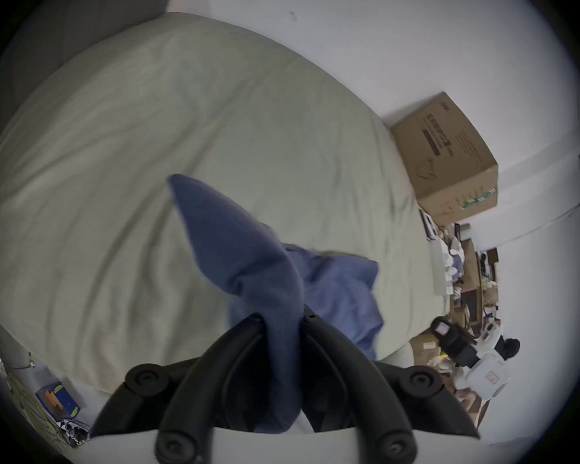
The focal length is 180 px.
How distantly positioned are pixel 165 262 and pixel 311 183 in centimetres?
27.7

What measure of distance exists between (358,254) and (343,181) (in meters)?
0.171

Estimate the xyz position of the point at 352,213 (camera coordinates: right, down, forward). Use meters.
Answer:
(0.138, -0.040, 0.392)

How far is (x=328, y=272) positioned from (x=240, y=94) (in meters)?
0.393

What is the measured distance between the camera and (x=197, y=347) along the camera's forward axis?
0.164 metres

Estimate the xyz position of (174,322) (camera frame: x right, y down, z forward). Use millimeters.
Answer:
(-125, 100, 159)

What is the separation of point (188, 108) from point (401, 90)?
1.158 meters

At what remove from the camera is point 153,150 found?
0.625 feet

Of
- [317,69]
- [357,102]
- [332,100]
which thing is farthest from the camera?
[357,102]

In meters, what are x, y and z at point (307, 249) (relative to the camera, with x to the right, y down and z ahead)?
(0.028, 0.028, 0.292)

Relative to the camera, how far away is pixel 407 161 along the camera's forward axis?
88.1 centimetres

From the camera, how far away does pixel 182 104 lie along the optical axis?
230 millimetres

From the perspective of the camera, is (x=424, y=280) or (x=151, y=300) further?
(x=424, y=280)

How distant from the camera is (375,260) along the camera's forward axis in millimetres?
398

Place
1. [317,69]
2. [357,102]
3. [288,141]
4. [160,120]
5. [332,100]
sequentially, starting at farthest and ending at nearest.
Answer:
[357,102] → [317,69] → [332,100] → [288,141] → [160,120]

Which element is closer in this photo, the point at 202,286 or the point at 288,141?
the point at 202,286

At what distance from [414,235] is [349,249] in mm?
461

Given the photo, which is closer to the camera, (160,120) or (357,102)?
(160,120)

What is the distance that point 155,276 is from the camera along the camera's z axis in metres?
0.162

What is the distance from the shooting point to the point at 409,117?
34.79 inches

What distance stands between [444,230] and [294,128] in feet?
4.214

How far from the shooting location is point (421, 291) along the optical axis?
1.825 ft

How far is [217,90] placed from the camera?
28.0 cm
